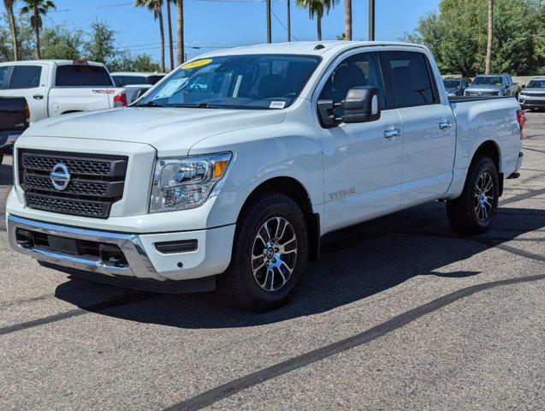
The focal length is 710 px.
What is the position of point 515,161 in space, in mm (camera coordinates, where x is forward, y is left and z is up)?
(8164, -2802, 508)

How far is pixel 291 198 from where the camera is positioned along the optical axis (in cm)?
525

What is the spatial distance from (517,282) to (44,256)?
3.68 m

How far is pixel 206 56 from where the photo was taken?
6.57 meters

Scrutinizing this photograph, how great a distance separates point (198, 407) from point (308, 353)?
0.92 meters

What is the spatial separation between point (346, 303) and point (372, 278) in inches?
29.3

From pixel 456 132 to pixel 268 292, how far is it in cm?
301

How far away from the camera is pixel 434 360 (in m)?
4.18

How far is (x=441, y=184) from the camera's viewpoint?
22.4ft

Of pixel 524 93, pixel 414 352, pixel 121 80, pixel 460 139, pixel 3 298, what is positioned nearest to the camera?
pixel 414 352

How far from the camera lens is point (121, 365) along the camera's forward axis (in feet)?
13.6

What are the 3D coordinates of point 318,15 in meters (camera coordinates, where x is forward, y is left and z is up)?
(46.25, -3.02, 12.38)

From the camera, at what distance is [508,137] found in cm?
791

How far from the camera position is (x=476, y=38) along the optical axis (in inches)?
2421

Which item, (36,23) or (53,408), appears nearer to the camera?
(53,408)

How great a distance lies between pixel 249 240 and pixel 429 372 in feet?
4.84

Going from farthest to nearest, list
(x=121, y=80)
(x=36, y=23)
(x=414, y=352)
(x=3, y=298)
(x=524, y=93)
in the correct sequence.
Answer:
(x=36, y=23) → (x=524, y=93) → (x=121, y=80) → (x=3, y=298) → (x=414, y=352)

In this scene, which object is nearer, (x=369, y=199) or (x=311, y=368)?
(x=311, y=368)

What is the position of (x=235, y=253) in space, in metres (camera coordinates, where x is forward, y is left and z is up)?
(4.72, 0.25, -0.32)

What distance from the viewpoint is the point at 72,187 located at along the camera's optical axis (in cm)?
475

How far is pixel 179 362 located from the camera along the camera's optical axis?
4.18 meters

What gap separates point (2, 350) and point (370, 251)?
3707mm

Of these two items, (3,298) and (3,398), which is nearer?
(3,398)
